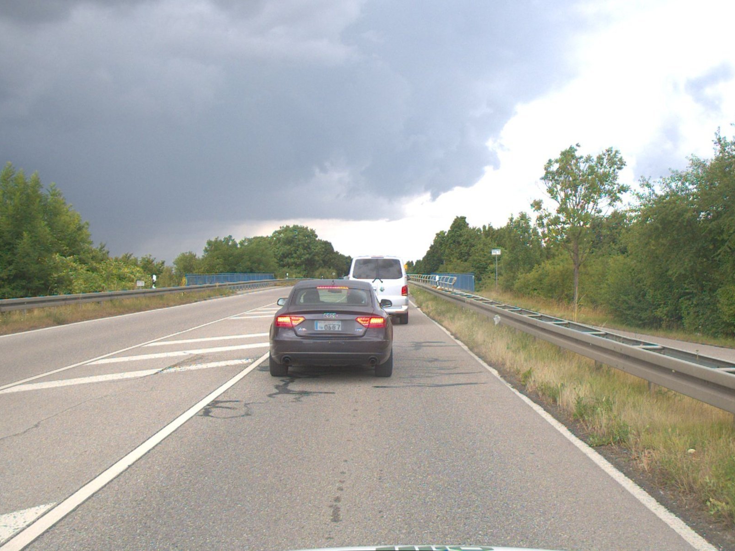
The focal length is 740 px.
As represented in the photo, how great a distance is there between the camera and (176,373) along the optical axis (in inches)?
446

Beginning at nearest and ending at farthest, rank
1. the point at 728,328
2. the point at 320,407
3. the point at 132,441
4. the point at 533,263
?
the point at 132,441, the point at 320,407, the point at 728,328, the point at 533,263

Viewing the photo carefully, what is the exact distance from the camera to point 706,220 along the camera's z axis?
17866 mm

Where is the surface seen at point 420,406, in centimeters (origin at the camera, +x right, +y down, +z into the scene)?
(61, 145, 861)

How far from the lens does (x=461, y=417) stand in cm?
796

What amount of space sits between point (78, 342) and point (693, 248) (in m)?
14.9

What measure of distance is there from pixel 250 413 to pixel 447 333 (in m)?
11.1

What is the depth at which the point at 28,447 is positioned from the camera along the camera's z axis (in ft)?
21.3

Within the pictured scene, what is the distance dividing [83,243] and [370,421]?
1292 inches

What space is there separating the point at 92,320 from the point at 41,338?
605cm

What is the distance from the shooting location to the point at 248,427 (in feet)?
24.5

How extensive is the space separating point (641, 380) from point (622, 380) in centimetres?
32

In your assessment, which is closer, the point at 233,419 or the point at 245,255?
the point at 233,419

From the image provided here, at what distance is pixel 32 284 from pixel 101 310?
4670 millimetres

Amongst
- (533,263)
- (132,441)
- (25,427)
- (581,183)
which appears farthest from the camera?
(533,263)

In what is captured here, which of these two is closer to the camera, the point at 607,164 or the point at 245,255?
the point at 607,164

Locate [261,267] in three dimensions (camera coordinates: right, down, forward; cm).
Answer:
(-1083, -80, 7656)

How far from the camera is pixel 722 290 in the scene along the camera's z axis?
17.7 m

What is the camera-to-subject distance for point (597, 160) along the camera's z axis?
2839cm

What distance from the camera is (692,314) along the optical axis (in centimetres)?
1876

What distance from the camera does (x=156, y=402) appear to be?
8857 millimetres

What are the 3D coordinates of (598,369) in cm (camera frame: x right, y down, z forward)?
(318, 124, 1010)
